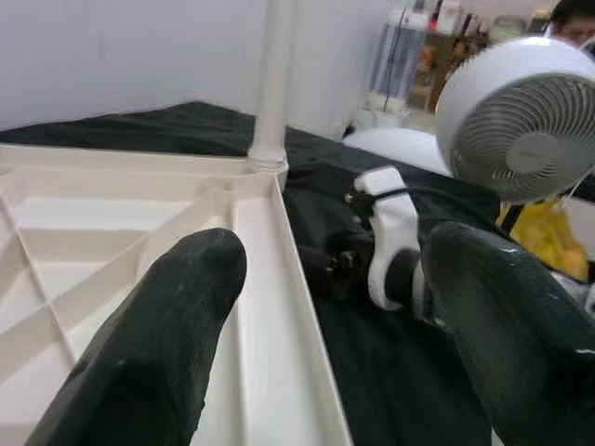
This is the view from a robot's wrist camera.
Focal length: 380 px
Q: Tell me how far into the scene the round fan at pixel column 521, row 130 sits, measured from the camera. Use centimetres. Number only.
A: 56.1
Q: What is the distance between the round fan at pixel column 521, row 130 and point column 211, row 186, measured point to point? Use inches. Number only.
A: 18.5
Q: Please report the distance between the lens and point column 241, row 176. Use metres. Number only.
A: 0.412
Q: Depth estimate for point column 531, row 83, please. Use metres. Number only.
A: 0.506
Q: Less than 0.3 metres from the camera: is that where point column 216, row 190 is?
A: No
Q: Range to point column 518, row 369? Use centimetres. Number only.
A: 6.2
